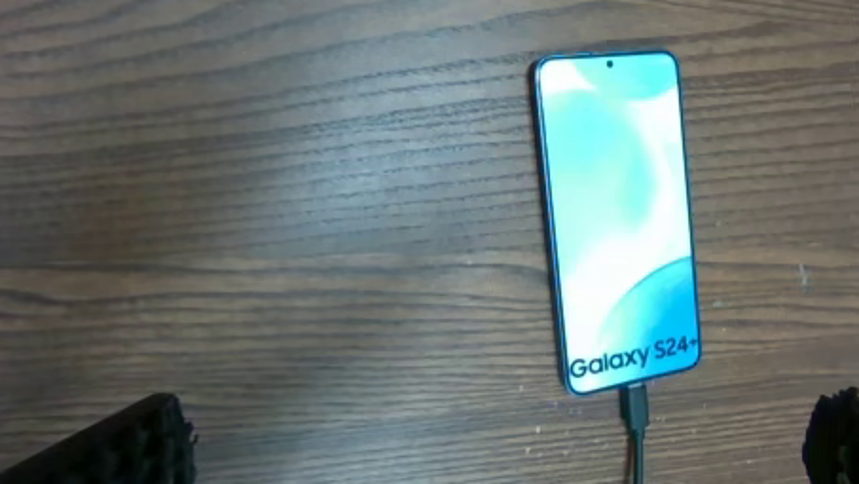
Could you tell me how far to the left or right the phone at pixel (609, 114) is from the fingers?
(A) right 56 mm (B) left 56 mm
A
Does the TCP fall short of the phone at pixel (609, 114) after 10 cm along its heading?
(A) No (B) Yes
B
